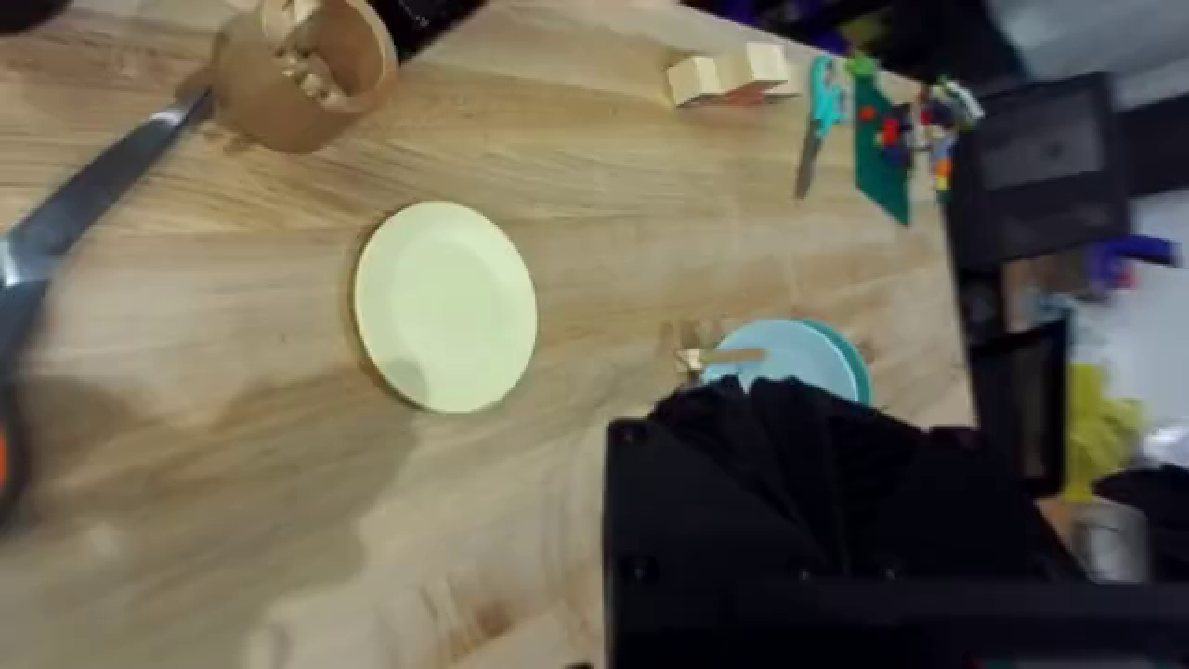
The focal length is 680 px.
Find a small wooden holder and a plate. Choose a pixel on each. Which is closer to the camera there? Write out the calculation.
Small wooden holder: pixel (303, 49), depth ~ 27.6 cm
Plate: pixel (443, 300), depth ~ 36.6 cm
Depths: 27.6 < 36.6
Closer to the camera: small wooden holder
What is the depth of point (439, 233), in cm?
36.8
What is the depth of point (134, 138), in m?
0.269
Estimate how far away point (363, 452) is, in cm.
32.8
